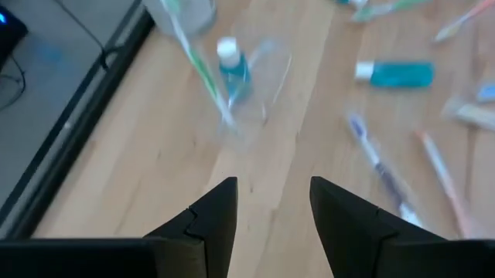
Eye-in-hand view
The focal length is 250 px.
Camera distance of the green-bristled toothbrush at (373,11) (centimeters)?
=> 36.5
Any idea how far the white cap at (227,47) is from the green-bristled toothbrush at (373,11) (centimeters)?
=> 24.5
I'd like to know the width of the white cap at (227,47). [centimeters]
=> 2.3
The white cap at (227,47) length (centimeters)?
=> 3.3
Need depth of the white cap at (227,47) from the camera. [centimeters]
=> 27.0
